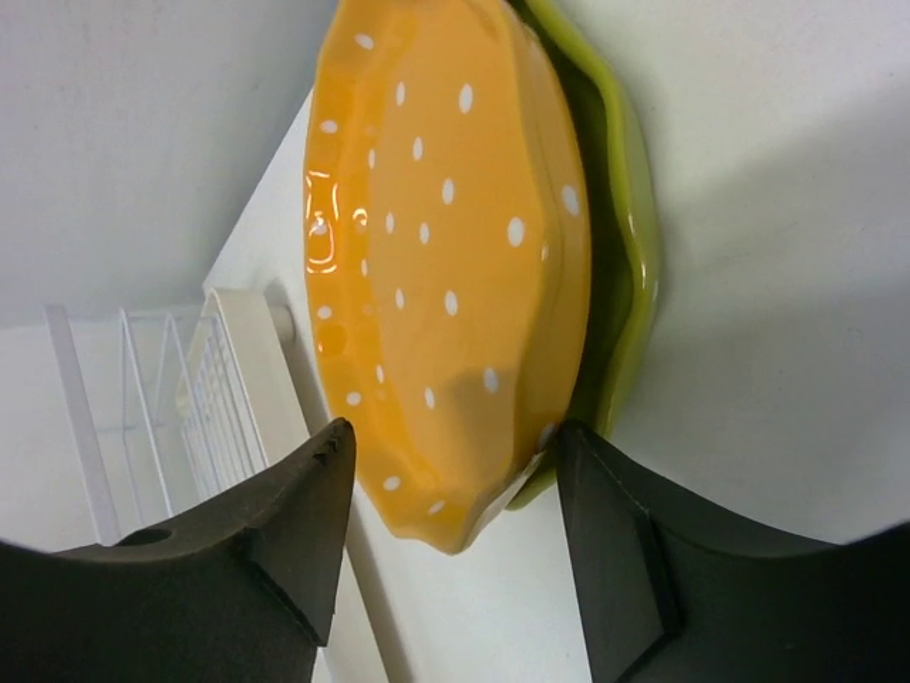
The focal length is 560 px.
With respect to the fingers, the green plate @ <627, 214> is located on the right.
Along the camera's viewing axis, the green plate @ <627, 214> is 13.9cm out.
